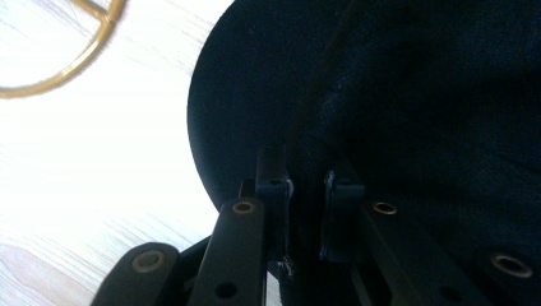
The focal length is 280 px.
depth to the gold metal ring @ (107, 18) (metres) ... 0.14
